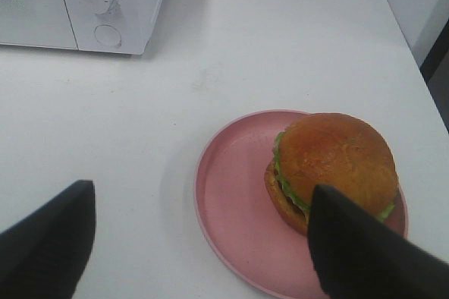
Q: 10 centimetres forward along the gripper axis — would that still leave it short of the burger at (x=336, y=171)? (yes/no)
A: yes
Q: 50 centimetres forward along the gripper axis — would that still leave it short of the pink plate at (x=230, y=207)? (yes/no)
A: no
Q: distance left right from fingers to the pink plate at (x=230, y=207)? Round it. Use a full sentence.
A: The TCP must translate sideways to align with the pink plate at (x=230, y=207), by 3 centimetres to the right.
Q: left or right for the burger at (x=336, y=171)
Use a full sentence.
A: In this image, the burger at (x=336, y=171) sits on the gripper's right.
